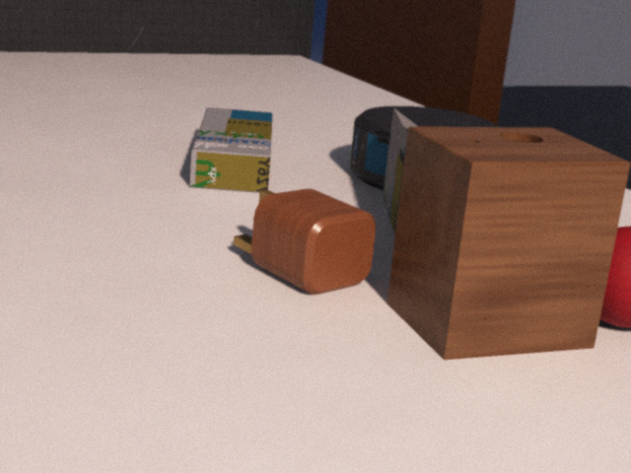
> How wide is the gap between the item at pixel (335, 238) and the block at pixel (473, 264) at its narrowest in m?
0.018
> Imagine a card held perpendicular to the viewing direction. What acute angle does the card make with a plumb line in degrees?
19
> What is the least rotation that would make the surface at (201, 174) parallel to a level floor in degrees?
90
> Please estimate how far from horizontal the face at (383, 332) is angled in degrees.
0
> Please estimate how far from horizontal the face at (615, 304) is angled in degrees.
74
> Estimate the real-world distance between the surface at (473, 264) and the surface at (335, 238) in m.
0.069
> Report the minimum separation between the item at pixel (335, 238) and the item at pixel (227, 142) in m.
0.079
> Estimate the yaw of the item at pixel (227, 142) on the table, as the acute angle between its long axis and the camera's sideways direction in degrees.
88
